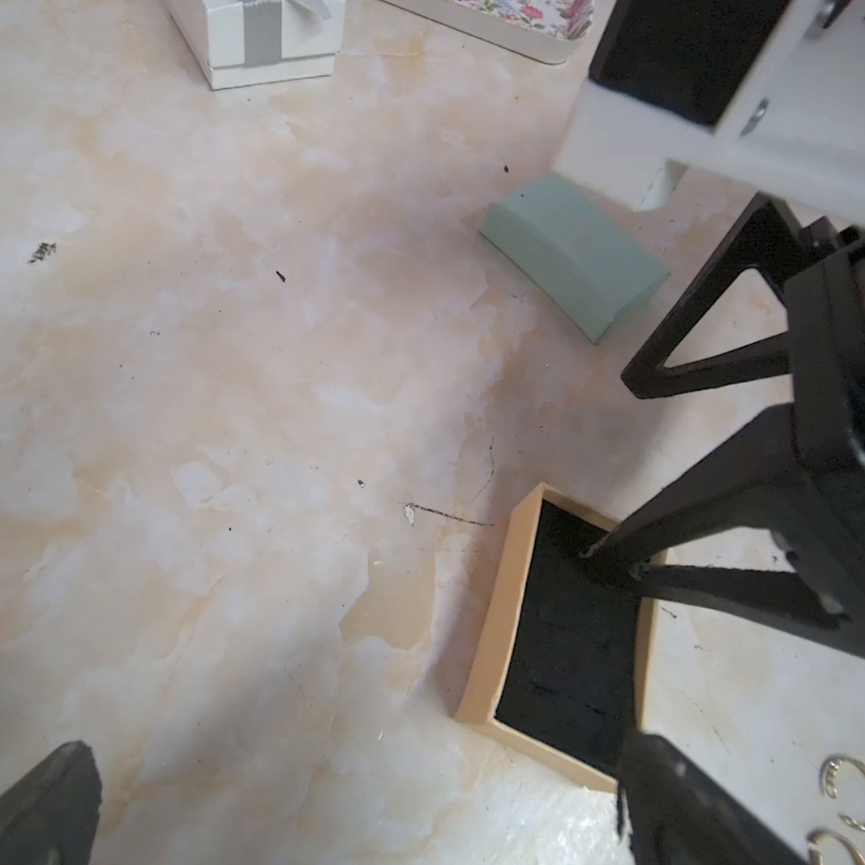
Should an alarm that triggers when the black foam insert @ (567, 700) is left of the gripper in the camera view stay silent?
yes
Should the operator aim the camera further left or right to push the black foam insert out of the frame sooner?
left
